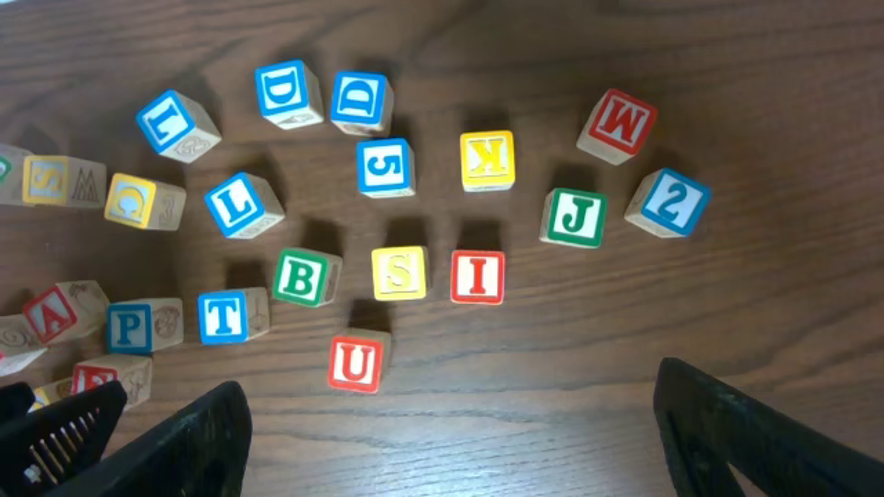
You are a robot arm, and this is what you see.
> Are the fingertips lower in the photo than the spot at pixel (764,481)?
No
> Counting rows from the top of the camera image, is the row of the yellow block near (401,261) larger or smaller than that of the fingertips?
Smaller
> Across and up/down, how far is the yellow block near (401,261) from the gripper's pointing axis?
Left 0.9 in and down 1.8 in
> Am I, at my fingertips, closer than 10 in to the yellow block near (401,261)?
Yes
